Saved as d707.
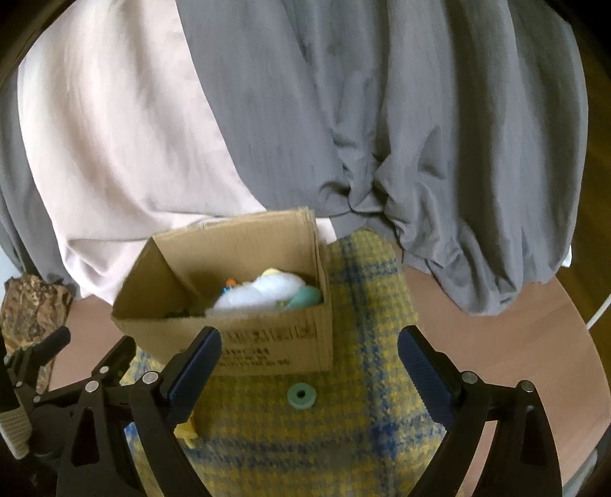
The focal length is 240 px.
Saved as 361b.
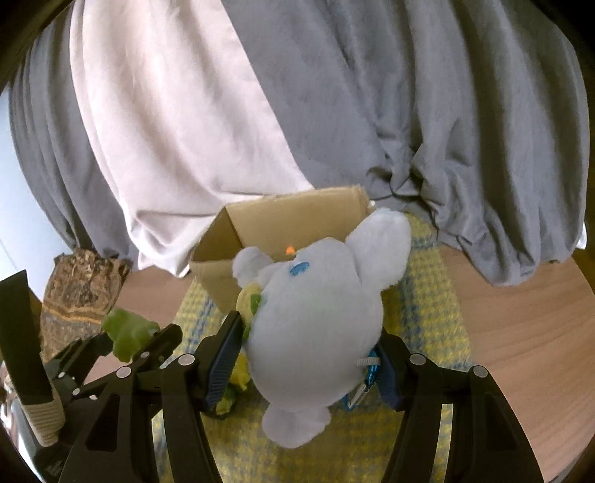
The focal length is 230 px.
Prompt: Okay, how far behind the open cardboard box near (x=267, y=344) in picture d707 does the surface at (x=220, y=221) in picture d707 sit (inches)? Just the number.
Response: 2.8

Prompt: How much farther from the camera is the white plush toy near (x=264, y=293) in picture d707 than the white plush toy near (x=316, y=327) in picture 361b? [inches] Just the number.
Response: 5.9

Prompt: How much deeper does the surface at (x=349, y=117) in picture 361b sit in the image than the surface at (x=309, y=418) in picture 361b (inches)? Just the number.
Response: 7.9

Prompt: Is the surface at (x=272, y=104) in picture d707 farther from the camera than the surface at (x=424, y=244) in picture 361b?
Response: no

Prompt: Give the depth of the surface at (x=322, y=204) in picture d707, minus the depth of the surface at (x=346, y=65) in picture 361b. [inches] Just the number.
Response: 5.2

